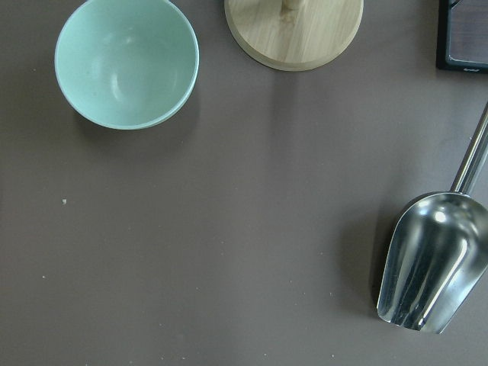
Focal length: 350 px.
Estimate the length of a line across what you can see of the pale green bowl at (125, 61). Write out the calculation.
Real size ≈ 13.4 cm
Opposite edges: (54, 64), (198, 64)
Size in the image = 198 − 54 = 144 px
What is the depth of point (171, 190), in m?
0.379
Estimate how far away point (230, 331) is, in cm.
37.0
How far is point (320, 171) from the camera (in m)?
0.381
